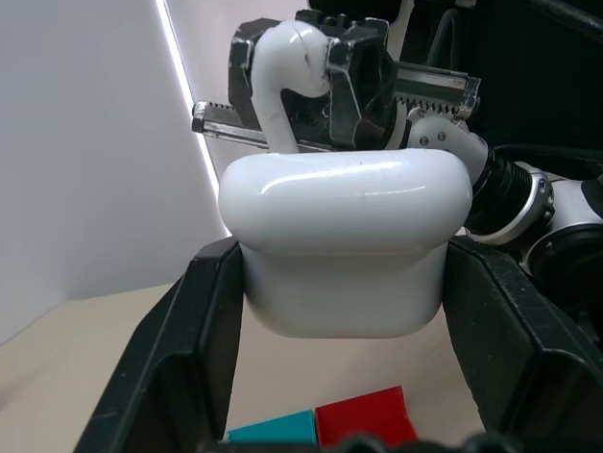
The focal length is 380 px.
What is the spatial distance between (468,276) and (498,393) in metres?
0.024

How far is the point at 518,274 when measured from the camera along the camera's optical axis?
0.233ft

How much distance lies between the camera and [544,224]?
263 mm

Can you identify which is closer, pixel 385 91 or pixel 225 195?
pixel 225 195

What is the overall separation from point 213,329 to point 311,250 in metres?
0.026

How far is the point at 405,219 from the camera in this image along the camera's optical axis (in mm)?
74

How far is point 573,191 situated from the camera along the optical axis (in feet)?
0.866

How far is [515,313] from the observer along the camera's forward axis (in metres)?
0.063

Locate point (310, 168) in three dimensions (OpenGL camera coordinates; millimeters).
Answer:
(2, 12, -77)

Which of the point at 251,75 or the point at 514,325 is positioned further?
the point at 251,75

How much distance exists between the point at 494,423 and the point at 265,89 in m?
0.086

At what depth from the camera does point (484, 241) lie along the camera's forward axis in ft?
0.907

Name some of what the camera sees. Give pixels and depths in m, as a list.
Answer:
- case (344, 247): 0.078 m

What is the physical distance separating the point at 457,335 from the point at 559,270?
23.1cm

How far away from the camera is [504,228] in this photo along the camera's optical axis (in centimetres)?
26.5

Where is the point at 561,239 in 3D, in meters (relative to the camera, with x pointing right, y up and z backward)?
(0.178, -0.009, -0.255)

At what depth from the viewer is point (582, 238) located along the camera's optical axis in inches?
9.74
